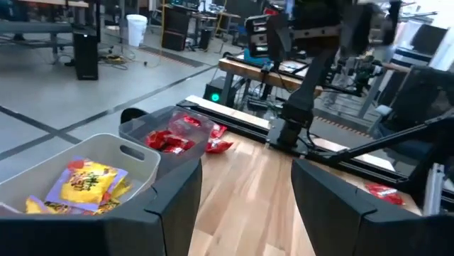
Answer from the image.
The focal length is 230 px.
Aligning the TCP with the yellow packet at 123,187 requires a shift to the left.
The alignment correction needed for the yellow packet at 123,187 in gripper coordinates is 8 inches to the left and 7 inches down.
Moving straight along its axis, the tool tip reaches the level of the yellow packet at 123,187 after 10 inches.
